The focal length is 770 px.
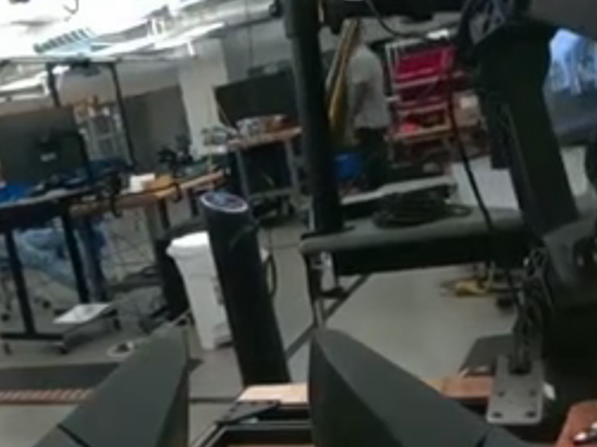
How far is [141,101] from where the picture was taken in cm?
570.6

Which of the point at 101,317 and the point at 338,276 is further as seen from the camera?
the point at 101,317

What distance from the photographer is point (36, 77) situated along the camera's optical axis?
5790mm

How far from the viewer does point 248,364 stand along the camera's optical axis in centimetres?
217.6

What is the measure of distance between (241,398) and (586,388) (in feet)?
1.317

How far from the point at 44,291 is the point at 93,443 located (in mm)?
5333

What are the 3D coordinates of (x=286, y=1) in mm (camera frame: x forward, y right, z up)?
(1223, -23, 350)

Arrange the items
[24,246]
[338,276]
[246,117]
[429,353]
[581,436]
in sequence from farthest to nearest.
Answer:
1. [246,117]
2. [24,246]
3. [429,353]
4. [338,276]
5. [581,436]

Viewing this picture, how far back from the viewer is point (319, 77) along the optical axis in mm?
1234

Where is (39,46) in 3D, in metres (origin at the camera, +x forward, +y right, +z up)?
(5.739, -2.012, 1.374)

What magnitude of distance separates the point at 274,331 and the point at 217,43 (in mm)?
4262

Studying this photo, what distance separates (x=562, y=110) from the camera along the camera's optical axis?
1121 mm

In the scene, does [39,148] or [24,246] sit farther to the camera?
[24,246]

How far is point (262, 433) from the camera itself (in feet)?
2.813

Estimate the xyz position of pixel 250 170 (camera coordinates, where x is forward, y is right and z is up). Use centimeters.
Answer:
(550.1, -35.9, 37.9)

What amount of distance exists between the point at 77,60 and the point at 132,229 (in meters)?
1.413

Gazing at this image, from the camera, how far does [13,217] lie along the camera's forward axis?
14.214 ft

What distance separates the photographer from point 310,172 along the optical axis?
126.2cm

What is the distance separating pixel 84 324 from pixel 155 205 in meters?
0.903

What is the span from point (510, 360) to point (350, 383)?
33.51 inches

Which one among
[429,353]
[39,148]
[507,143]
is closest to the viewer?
[507,143]

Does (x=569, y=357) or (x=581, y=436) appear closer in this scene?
(x=581, y=436)

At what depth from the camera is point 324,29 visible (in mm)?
1238
